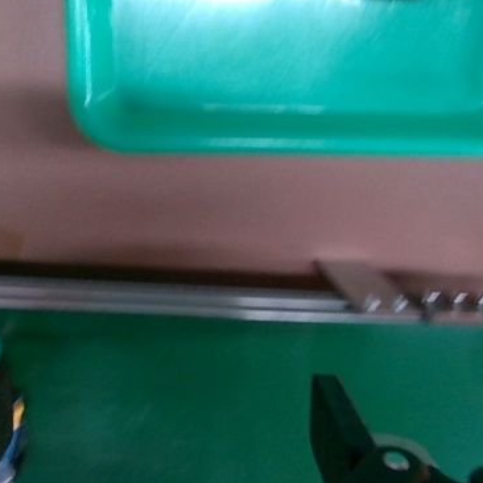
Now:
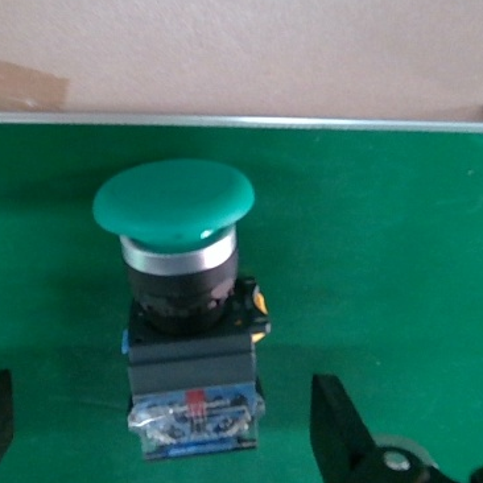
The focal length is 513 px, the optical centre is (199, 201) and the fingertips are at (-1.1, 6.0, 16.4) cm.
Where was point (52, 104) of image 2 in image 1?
[11, 251]
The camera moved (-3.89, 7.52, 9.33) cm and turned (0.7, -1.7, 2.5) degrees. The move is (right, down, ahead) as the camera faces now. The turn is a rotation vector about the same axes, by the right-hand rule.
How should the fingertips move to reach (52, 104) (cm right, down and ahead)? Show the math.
Same point in image 1: (11, 251)
Lens distortion: small
Without the rotation = (11, 251) rotated by (-0.7, 1.7, -2.5) degrees = (30, 265)
Parallax in y = 265 − 104 = 161 px
Pixels from centre = 265 − 201 = 64 px
Depth = (focal length × move down − pixels from centre × move ahead) ÷ parallax = (513 × 7.52 − 64 × 9.33) ÷ 161 = (3857.76 − 597.12) ÷ 161 = 3260.64 ÷ 161 = 20.3 cm
Right of the camera = (x − centre x) × depth ÷ focal length = (52 − 199) × 20.3 ÷ 513 = -5.8 cm
Down from the camera = (y − centre y) × depth ÷ focal length = (104 − 201) × 20.3 ÷ 513 = -3.8 cm
From the fingertips = (right, down, depth) − fingertips = (-5.8, -3.8, 20.3) − (-1.1, 6.0, 16.4) = (-4.7, -9.8, 3.9) cm
If I closed now, would that point be between the fingertips? no
